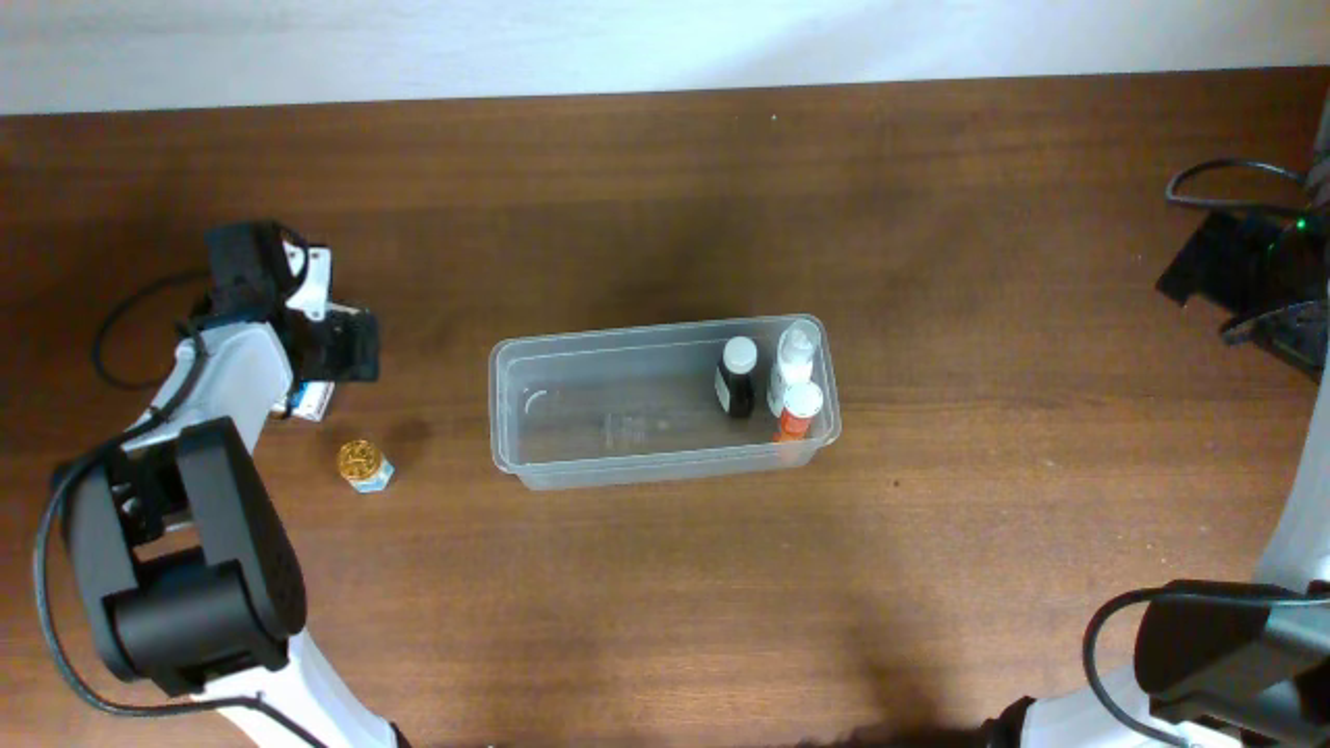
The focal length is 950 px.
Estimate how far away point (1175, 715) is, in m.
0.50
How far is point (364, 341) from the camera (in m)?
0.90
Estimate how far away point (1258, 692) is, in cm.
46.3
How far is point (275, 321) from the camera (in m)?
0.70
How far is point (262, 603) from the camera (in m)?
0.49
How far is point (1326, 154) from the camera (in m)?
0.54
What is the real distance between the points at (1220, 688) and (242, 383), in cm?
58.0
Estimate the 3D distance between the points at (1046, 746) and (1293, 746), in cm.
19.4
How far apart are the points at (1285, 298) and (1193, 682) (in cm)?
25.8
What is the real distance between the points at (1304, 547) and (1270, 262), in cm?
22.7
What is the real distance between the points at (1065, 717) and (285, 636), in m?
0.50
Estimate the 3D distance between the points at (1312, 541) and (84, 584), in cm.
59.4
